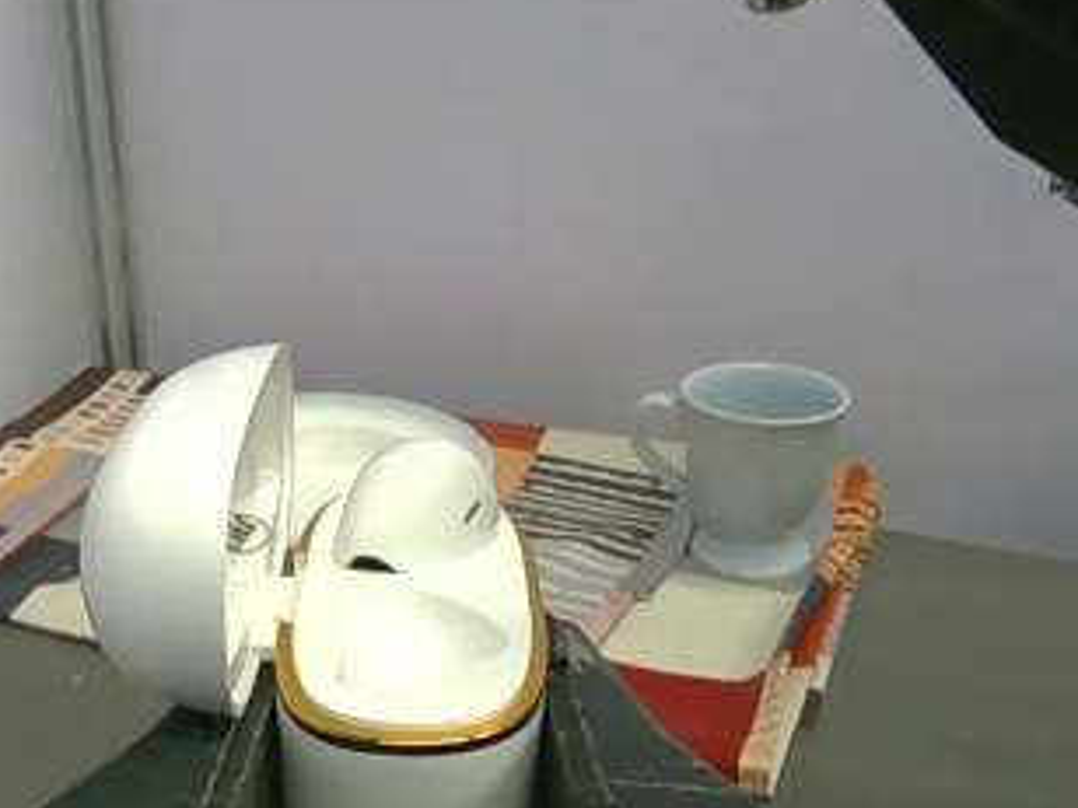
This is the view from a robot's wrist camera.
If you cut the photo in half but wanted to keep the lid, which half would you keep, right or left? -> Left
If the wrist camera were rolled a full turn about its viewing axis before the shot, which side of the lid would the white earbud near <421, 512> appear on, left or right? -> Right
